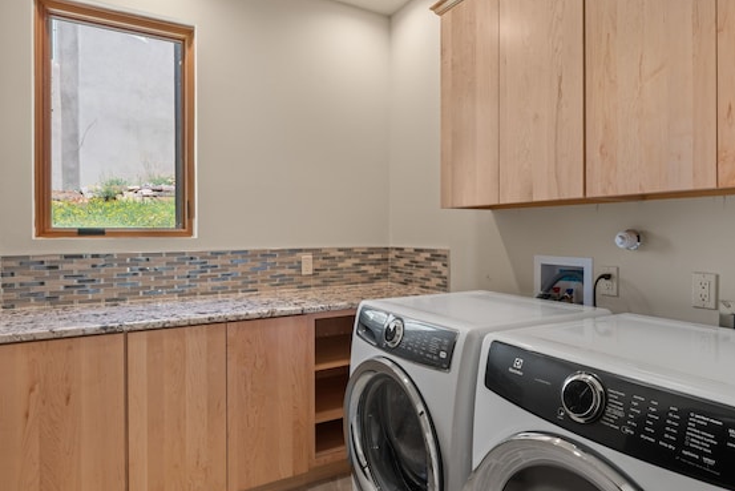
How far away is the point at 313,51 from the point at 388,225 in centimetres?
121

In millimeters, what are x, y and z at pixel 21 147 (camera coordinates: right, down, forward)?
(-1572, -450, 2151)

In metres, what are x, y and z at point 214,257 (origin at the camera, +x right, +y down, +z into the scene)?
(-0.83, 0.06, 2.56)

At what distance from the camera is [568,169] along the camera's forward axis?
61.7 inches

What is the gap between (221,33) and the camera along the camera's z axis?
8.42 feet

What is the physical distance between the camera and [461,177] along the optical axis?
205 cm

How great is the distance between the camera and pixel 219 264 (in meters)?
2.57

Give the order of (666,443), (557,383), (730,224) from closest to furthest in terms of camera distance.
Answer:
(666,443) → (557,383) → (730,224)

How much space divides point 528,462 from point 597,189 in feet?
2.92

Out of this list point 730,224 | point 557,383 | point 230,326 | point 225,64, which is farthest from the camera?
point 225,64

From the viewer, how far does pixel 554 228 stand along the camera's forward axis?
2.02 m

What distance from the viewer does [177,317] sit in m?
1.98

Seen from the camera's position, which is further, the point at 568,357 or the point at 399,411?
the point at 399,411

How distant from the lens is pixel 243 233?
8.72 ft

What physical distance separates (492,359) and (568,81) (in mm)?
993

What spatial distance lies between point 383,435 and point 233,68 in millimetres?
2072

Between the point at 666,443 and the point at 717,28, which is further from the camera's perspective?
the point at 717,28

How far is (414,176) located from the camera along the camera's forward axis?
9.53ft

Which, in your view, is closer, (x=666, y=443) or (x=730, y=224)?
(x=666, y=443)

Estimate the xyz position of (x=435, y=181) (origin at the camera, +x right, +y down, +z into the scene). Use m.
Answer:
(0.40, -0.38, 2.72)

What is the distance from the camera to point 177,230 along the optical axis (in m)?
2.52

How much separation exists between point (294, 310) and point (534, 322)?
1.14 m

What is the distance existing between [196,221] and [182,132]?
0.50 metres
